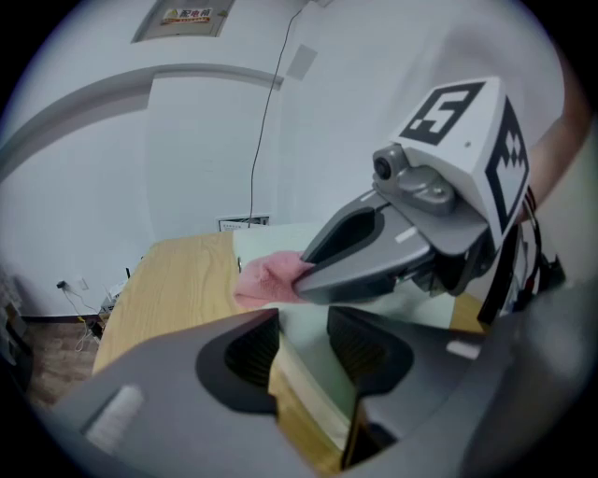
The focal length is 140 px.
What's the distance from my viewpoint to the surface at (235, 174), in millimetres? 639 mm
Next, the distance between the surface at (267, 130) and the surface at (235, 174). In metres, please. 0.284 m
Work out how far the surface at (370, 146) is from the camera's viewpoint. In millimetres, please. 364 mm
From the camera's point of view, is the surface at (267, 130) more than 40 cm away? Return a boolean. true
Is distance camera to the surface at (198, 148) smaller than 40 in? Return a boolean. true
